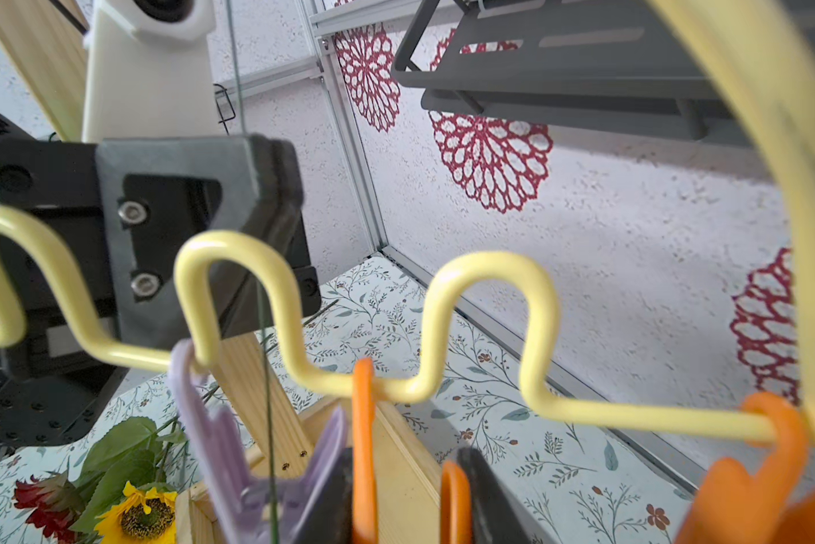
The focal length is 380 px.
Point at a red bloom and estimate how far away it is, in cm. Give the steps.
Location: (50, 494)
Edge pixels: (31, 477), (75, 540)
Apparent span = √((75 - 31)² + (540 - 477)²) = 77 px
Real span ≈ 8.9 cm
Distance = focal length × real span / apparent span = 380 × 8.9 / 77 = 43.9 cm
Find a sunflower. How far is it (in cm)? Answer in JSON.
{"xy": [134, 528], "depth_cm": 41.6}
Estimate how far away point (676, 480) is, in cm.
36.7
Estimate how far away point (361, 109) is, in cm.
71.2
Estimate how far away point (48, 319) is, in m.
0.12
